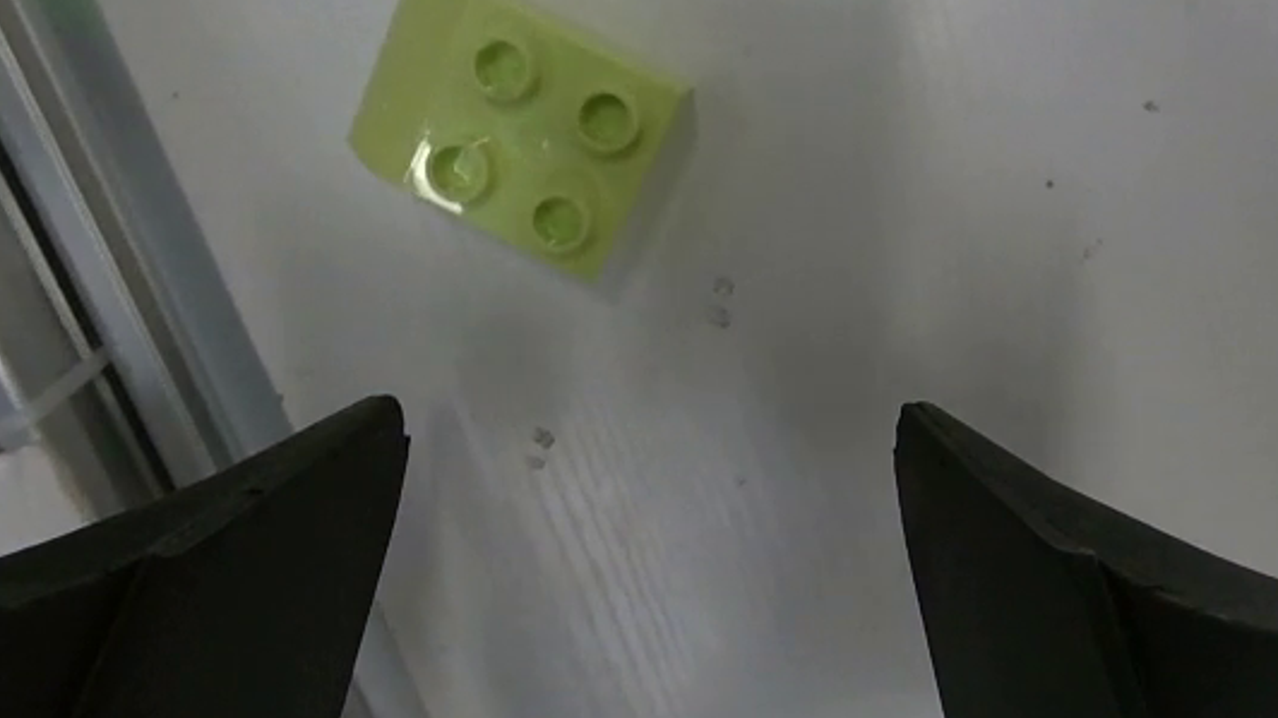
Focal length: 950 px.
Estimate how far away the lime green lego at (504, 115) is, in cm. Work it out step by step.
Real size: about 4.4 cm
Opposite edges: (380, 54), (640, 183)
Apparent size = sqrt((640 - 380)^2 + (183 - 54)^2) = 290 px
Distance = focal length * real size / apparent size = 950 * 4.4 / 290 = 14.4 cm
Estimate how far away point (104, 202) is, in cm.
16.5
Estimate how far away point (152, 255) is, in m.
0.167
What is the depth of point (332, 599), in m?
0.121
